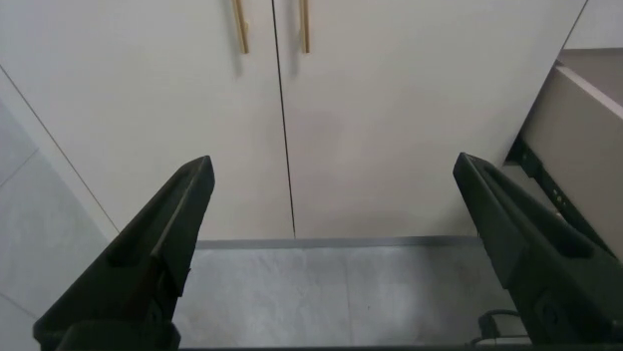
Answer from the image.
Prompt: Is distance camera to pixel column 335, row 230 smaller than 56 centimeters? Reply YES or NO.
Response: NO

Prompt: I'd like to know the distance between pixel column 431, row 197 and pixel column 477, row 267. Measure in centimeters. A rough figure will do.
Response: 27 centimeters

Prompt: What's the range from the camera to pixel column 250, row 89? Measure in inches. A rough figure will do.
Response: 19 inches

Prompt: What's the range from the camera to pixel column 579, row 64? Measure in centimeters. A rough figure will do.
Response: 50 centimeters

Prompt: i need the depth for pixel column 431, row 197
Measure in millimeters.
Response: 666 millimeters

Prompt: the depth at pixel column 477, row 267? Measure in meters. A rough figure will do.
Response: 0.79 meters

